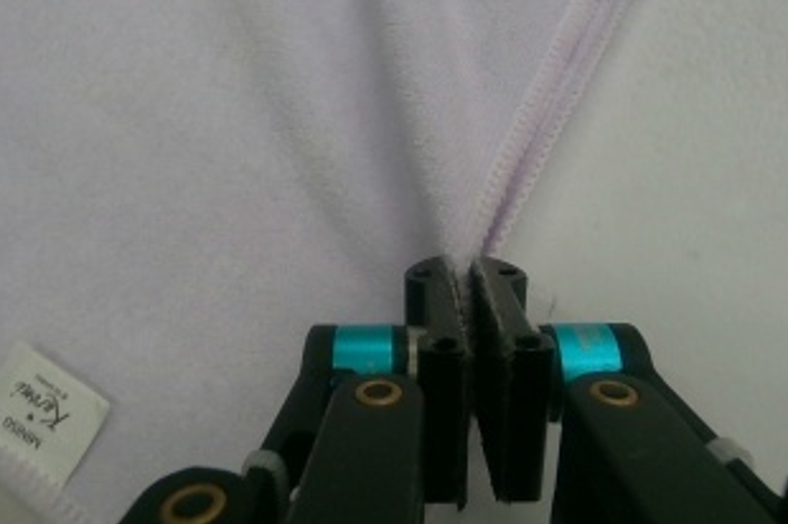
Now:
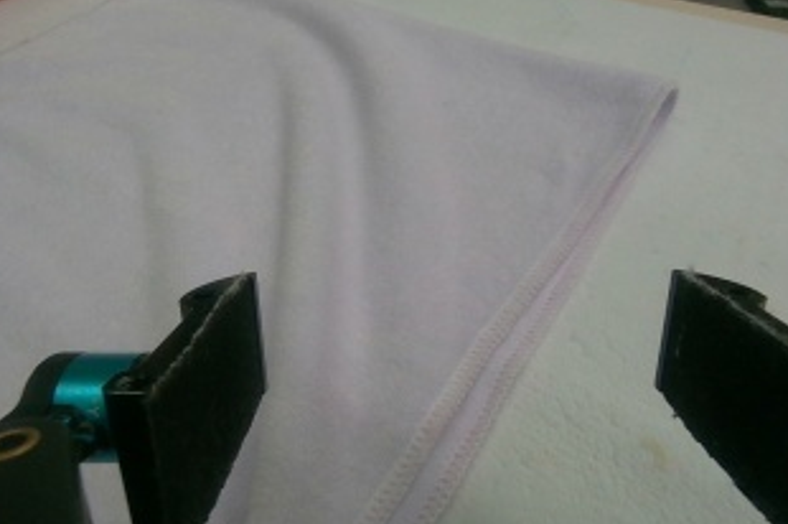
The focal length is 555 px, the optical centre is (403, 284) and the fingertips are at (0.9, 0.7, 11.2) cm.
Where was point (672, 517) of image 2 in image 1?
out of view
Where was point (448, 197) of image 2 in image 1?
out of view
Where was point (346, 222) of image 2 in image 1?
out of view
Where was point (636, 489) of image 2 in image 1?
out of view
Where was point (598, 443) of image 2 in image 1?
[747, 49]
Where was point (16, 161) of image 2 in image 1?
out of view
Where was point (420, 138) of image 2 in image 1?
out of view
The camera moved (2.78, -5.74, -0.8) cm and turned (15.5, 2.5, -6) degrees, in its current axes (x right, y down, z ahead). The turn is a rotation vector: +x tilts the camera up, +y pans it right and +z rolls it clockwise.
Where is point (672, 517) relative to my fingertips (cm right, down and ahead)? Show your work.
Match in image 1: out of view, so can't triangulate
Depth ≈ 14.6 cm
Right of the camera = (x - centre x) × depth / focal length = (672 - 403) × 14.6 / 555 = 7.1 cm
Down from the camera = (y - centre y) × depth / focal length = (517 - 284) × 14.6 / 555 = 6.1 cm
From the fingertips = (right, down, depth) - fingertips = (7.1, 6.1, 14.6) - (0.9, 0.7, 11.2) = (6.2, 5.4, 3.4) cm
Is that point where the fingertips would close? no
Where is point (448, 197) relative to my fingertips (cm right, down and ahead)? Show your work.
Match in image 1: out of view, so can't triangulate
Depth ≈ 23.7 cm
Right of the camera = (x - centre x) × depth / focal length = (448 - 403) × 23.7 / 555 = 1.9 cm
Down from the camera = (y - centre y) × depth / focal length = (197 - 284) × 23.7 / 555 = -3.7 cm
From the fingertips = (right, down, depth) - fingertips = (1.9, -3.7, 23.7) - (0.9, 0.7, 11.2) = (1.0, -4.4, 12.5) cm
Is that point where the fingertips would close? no
